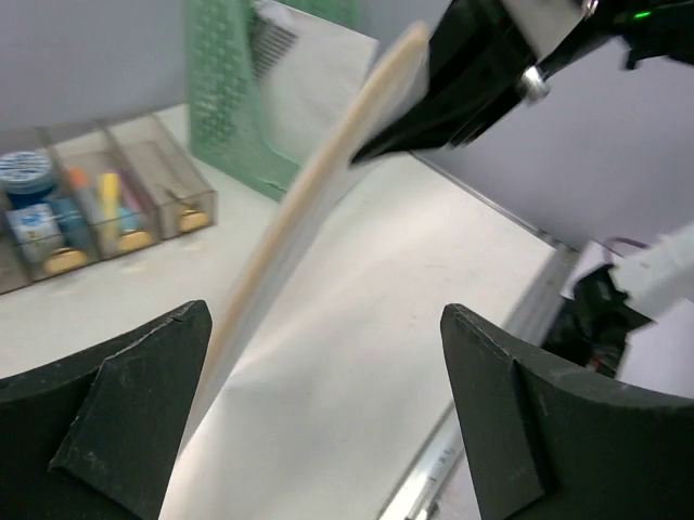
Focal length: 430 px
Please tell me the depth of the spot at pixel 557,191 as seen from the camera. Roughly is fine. The spot at pixel 557,191 sits about 79 cm away.
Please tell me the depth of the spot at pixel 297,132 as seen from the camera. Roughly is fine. The spot at pixel 297,132 sits about 65 cm away.
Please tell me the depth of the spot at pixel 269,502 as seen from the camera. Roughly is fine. The spot at pixel 269,502 sits about 42 cm away.
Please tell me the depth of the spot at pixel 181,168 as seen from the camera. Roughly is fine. The spot at pixel 181,168 sits about 69 cm away.
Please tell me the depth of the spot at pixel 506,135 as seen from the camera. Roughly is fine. The spot at pixel 506,135 sits about 79 cm away.
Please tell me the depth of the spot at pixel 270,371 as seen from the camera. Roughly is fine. The spot at pixel 270,371 sits about 50 cm away.
